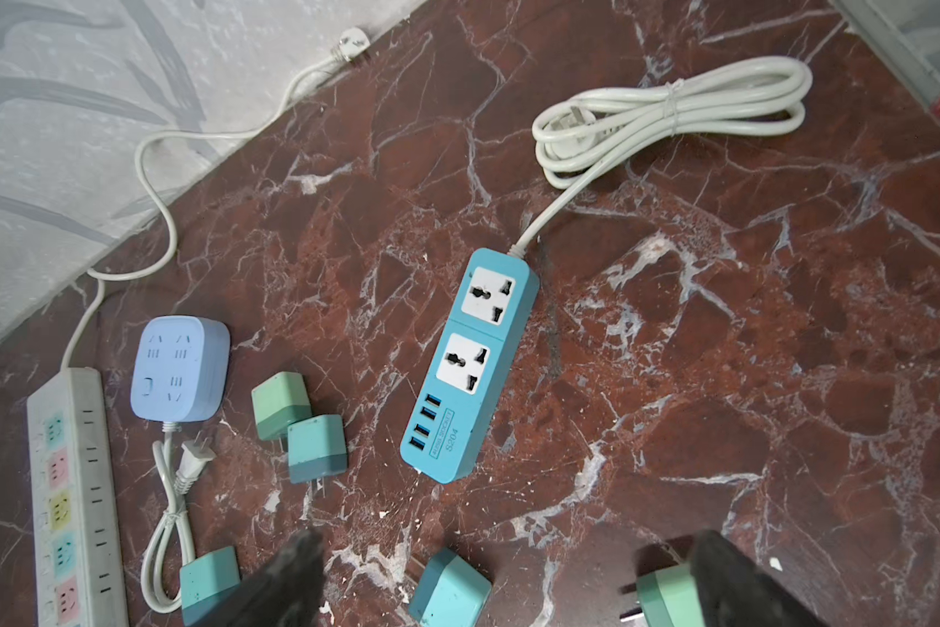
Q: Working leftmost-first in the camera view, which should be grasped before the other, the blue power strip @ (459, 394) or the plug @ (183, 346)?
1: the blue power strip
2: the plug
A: 2
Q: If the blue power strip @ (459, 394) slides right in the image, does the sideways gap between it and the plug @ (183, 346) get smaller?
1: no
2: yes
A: 1
